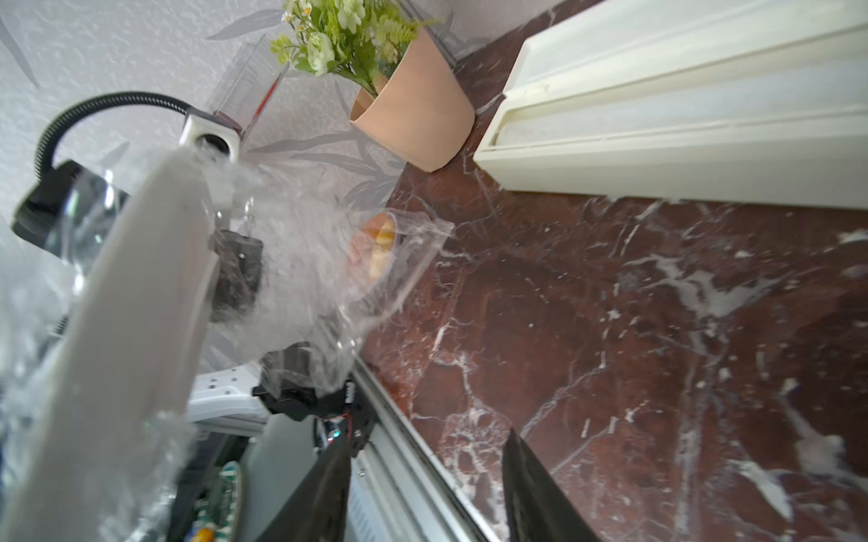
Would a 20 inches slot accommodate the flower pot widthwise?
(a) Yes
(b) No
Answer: a
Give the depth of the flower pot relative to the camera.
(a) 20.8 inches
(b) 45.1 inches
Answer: a
